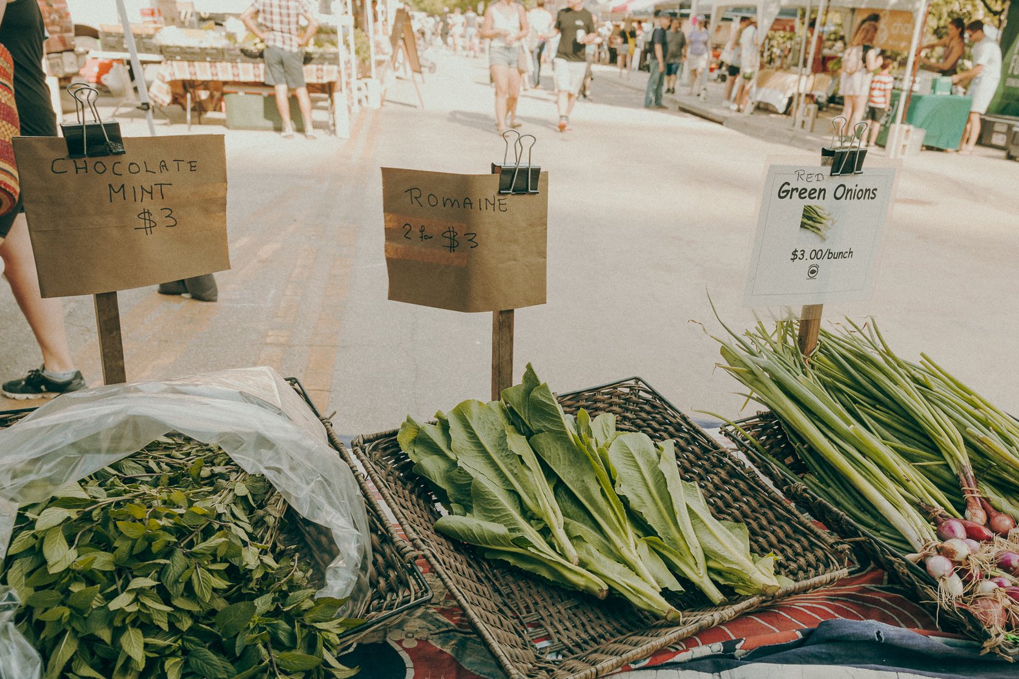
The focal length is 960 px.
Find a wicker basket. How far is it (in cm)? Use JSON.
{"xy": [577, 619], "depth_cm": 91.2}
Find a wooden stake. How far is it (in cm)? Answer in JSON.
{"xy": [110, 337], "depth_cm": 108.4}
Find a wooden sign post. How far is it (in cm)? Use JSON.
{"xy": [121, 213], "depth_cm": 100.0}
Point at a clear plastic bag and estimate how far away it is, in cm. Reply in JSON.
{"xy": [98, 445], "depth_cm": 82.3}
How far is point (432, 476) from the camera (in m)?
1.00
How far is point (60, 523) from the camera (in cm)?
78.1
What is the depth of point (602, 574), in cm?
90.1
